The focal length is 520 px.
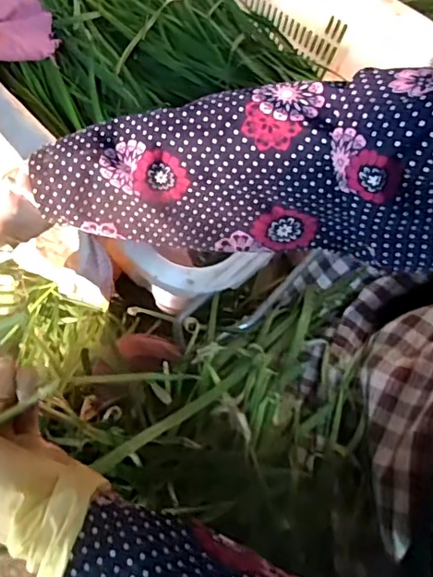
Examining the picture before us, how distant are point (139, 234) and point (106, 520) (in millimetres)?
174

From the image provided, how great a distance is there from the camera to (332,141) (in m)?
0.32

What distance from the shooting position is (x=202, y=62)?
0.73m

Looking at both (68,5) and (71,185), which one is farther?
(68,5)

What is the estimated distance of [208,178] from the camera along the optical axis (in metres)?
0.35

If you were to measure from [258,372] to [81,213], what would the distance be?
0.26 meters

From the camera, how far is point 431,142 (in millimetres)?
287

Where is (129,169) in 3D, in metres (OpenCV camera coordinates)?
(-0.059, -0.083, 0.347)

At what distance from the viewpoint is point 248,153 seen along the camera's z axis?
0.34m

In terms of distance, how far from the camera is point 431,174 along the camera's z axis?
0.989 ft

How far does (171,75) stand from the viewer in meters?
0.73

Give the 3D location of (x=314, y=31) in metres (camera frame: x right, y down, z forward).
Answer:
(0.147, -0.383, 0.744)

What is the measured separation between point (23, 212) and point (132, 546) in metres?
0.20

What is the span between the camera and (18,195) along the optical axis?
34.7 centimetres

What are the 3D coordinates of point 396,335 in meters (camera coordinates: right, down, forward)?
(0.157, 0.030, 0.542)

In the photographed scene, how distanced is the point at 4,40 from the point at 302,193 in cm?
48.7

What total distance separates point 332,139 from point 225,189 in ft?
0.26

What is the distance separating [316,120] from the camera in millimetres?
322

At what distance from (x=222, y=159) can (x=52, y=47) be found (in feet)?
1.49
